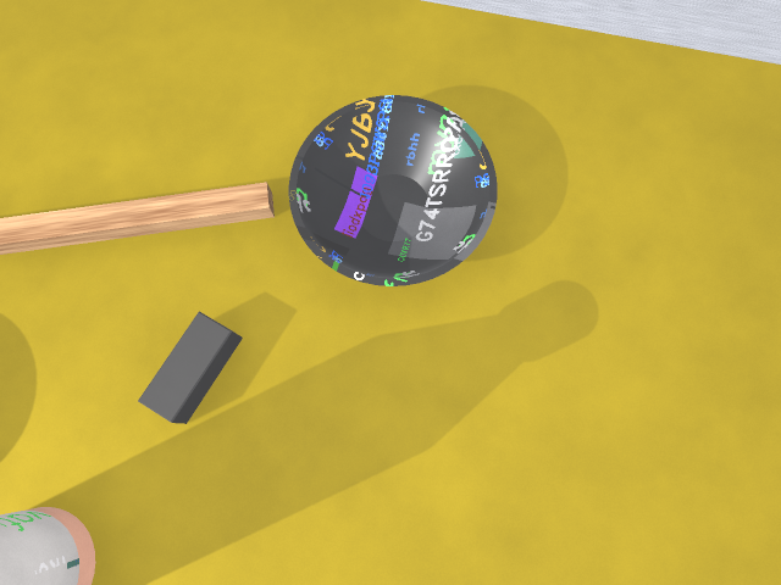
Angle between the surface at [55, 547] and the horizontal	90 deg
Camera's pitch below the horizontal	75 deg
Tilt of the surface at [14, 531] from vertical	0 deg
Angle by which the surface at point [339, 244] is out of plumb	48 deg
